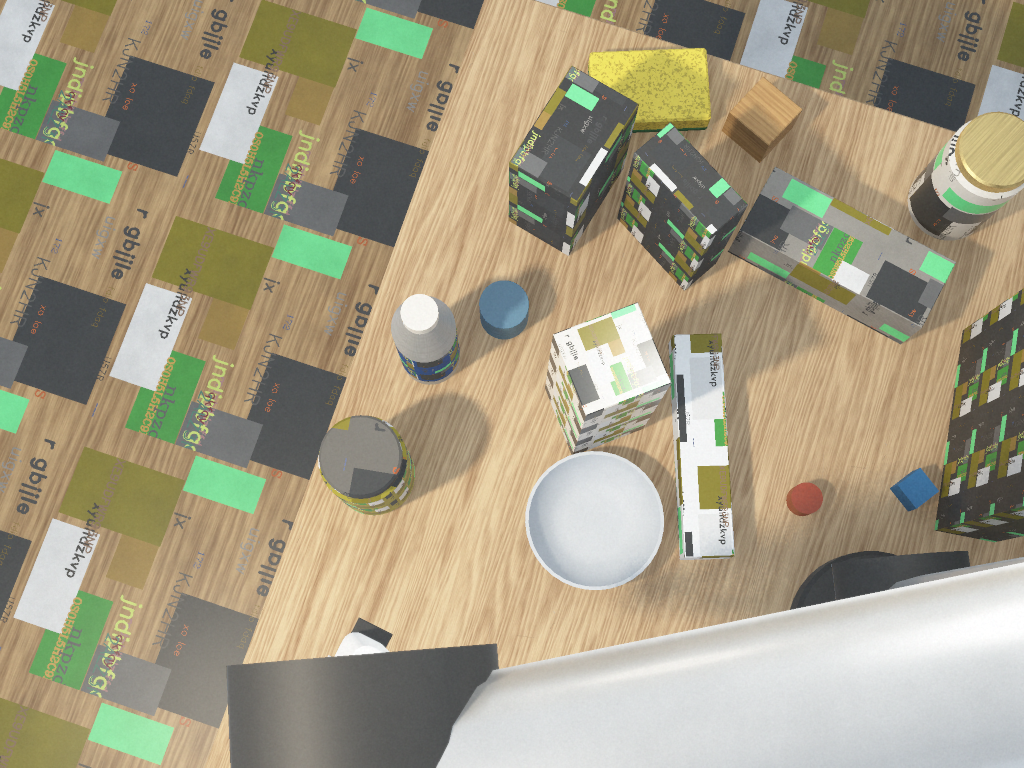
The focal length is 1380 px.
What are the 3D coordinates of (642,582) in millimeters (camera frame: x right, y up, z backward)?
(116, -176, -1223)

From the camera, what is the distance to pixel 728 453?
120.7 centimetres

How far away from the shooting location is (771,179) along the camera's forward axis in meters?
1.222

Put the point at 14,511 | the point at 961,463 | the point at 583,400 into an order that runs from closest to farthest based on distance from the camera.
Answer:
the point at 583,400 < the point at 961,463 < the point at 14,511

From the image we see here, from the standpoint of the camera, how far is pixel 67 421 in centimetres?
201.4

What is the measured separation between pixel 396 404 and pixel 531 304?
15.5cm

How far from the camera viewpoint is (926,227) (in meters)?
1.267

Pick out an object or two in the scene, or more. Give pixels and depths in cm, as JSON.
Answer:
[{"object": "box", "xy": [605, 378], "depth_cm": 103.1}]

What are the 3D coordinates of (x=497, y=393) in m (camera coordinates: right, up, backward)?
(-0.013, -0.009, -1.254)

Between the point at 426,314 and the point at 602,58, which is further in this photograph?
the point at 602,58

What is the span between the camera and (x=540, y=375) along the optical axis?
125.7 centimetres

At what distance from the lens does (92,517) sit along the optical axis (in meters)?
1.988

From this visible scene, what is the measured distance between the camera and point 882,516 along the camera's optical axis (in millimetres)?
1234

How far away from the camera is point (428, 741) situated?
49.5 centimetres

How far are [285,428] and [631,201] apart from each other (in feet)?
3.084

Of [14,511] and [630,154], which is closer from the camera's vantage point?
[630,154]

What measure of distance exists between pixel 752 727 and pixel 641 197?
2.482 feet

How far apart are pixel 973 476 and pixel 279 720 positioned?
80.7cm
